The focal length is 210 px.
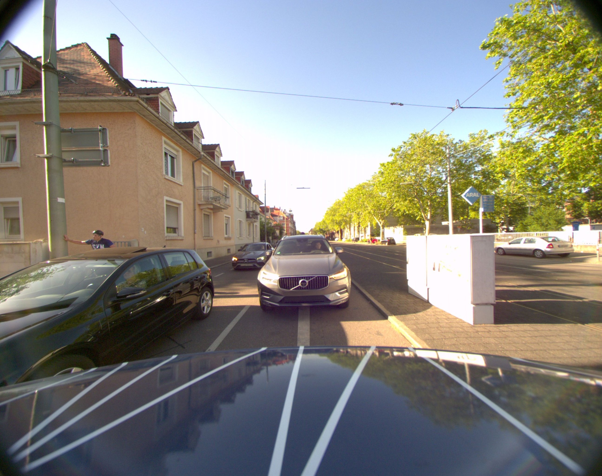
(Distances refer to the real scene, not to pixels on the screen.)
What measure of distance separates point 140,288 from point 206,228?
14.2 meters

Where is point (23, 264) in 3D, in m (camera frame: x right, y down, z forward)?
(-7.61, 0.66, 5.77)

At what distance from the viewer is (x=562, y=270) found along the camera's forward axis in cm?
872

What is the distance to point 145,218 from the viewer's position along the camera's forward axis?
9.75 metres

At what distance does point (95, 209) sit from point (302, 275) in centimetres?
1058

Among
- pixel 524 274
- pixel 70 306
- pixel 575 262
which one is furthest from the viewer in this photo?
pixel 575 262

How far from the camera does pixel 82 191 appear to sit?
919 cm

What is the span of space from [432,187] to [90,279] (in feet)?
112

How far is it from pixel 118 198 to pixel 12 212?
197 inches

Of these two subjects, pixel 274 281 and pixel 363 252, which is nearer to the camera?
pixel 274 281

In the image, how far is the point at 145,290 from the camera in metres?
3.08

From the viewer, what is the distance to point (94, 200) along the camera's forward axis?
9.21 m

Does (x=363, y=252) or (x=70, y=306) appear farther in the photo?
(x=363, y=252)

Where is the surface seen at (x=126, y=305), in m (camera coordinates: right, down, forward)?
(-2.03, 0.75, 2.44)

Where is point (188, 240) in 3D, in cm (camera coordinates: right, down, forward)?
(-715, 4, 1326)

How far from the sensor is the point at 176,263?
12.8 feet

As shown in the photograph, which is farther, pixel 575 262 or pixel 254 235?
pixel 254 235

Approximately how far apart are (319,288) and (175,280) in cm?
272

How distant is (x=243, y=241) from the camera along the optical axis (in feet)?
82.8

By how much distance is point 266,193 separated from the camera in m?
38.7

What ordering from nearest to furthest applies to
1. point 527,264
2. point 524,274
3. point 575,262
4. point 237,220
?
point 524,274 → point 527,264 → point 575,262 → point 237,220

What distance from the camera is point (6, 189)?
363 inches

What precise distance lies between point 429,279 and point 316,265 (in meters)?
2.31
